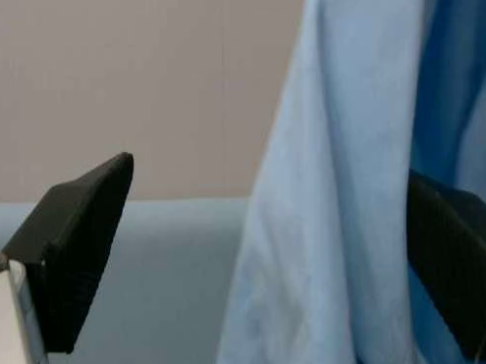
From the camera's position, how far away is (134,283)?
639 millimetres

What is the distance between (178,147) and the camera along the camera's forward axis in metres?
0.66

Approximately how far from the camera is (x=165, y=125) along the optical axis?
25.59 inches

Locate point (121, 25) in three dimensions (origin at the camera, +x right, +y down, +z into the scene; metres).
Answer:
(-0.248, -0.239, 0.624)

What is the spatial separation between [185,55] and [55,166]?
31.8 cm

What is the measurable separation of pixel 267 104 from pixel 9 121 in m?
0.53

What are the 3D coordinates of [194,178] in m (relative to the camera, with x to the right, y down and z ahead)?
(-0.104, -0.005, 0.664)

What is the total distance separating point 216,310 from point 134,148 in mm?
300

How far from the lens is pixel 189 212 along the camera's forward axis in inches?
25.74

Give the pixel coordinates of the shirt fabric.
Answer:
(357,188)

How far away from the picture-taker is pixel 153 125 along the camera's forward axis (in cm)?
64.8

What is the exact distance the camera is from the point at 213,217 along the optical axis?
0.66m

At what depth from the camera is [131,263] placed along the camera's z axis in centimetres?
63.6

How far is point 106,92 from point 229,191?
29.6 cm

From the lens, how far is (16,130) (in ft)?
2.04
